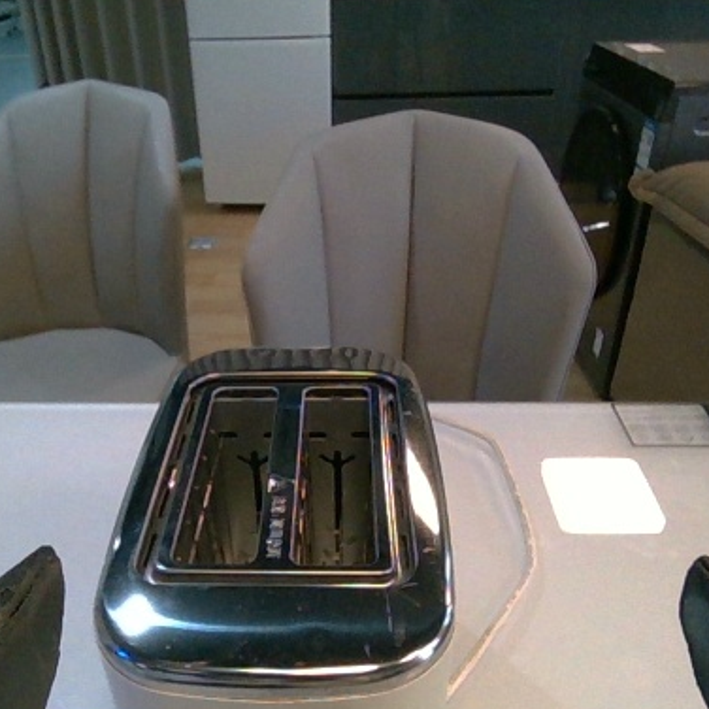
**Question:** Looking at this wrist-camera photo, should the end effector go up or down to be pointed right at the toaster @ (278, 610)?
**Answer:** Down

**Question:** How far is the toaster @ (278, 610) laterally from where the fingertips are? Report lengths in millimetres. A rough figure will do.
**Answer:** 21 mm left

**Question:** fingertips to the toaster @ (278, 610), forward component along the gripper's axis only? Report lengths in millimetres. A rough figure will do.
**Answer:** ~138 mm

